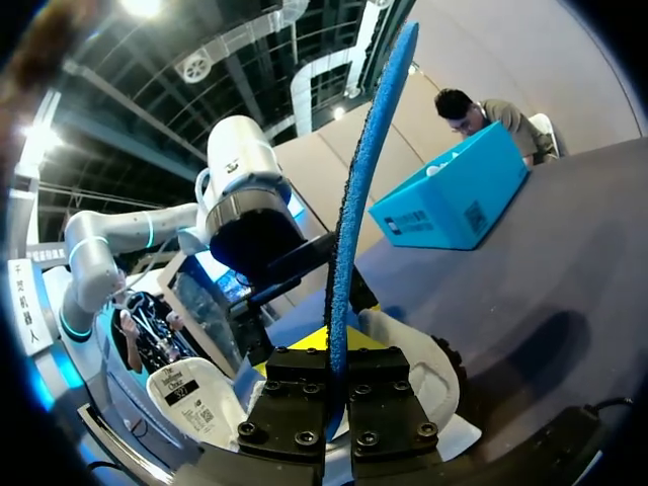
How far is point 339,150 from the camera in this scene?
6.955ft

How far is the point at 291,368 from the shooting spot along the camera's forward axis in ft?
0.233

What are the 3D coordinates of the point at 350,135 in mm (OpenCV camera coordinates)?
(136, -1262, 2122)

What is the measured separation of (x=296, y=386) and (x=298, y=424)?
0.76 inches

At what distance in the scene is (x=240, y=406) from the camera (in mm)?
118

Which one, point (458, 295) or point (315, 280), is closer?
point (458, 295)

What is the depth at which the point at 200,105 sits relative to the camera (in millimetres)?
2869

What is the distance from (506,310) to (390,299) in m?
0.232

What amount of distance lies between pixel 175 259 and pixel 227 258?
265.3cm

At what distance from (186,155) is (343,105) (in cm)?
429.1

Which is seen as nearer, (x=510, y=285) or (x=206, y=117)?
(x=510, y=285)

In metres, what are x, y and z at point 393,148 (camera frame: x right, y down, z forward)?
(0.622, -1.146, 2.178)

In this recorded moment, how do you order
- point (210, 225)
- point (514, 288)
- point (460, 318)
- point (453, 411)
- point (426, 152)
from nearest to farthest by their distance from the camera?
point (453, 411) → point (210, 225) → point (514, 288) → point (460, 318) → point (426, 152)

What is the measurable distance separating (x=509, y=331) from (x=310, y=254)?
0.203 m

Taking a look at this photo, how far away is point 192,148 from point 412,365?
546.2 cm

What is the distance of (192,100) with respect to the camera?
2619mm

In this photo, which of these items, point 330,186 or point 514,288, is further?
point 330,186

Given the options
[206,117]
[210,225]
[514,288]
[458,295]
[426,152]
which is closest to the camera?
[210,225]

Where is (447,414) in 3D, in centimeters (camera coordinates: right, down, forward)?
(6.6, 10.1, 8.8)

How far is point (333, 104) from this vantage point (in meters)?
4.964

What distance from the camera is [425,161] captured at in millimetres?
2205

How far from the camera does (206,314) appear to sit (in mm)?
2062

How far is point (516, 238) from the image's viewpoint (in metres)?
0.231
